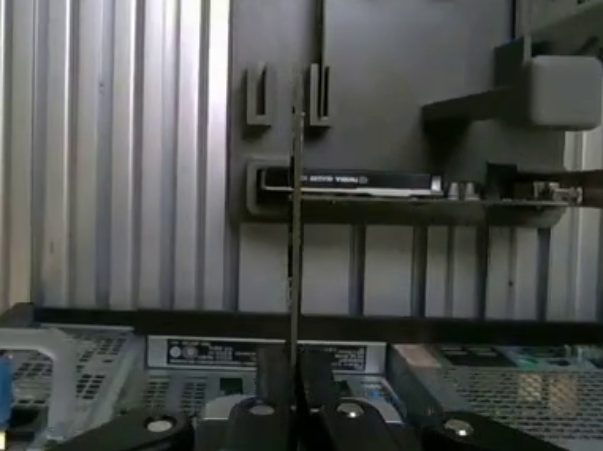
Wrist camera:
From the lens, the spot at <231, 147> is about 37.6 cm away.
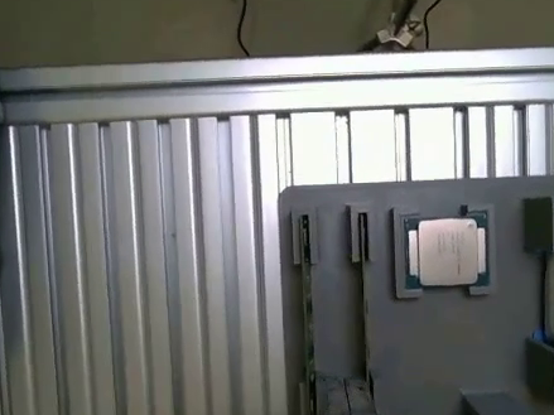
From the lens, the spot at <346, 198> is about 32.6 cm away.
